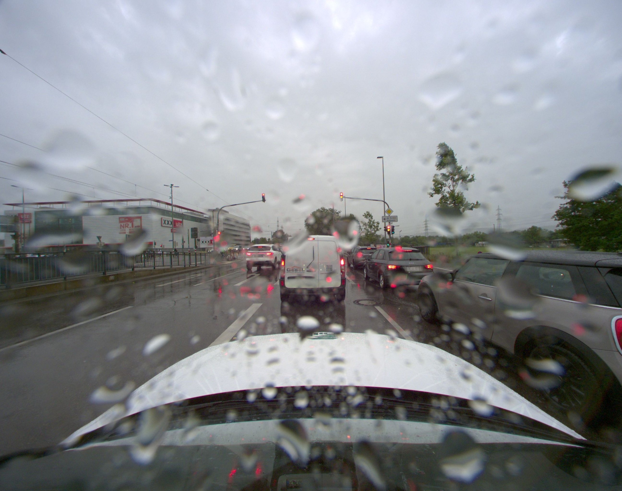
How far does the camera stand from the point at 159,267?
1375 cm

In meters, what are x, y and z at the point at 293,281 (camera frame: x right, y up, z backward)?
(-0.56, -0.92, -5.89)

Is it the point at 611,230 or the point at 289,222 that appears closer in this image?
the point at 289,222

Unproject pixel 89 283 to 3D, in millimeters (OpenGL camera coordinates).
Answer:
(-8269, -1418, -8538)

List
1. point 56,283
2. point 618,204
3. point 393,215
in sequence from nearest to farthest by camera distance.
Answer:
point 56,283 → point 393,215 → point 618,204

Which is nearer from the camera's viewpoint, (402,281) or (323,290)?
(323,290)

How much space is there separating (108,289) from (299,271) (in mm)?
7863

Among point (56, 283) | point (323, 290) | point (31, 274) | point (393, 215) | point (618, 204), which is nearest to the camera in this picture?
point (323, 290)

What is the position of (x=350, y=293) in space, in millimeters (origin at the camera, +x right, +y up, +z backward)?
(870, -1223, -5801)

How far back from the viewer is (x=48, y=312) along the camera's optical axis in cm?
715

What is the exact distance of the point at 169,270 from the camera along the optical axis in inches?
517

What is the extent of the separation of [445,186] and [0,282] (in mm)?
20867

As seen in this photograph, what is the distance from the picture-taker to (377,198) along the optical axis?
909 inches

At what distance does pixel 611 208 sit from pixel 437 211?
78.2 feet

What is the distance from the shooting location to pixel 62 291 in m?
7.50

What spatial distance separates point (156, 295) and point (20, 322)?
5950mm

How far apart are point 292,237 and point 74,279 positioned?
324 inches

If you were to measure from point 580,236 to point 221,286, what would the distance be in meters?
42.0

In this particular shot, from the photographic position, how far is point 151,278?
35.9 ft

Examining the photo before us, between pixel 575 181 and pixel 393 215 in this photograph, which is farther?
pixel 575 181

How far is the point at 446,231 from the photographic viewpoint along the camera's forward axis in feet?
70.0

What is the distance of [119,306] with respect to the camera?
32.0ft

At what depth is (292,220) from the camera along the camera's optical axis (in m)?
5.91
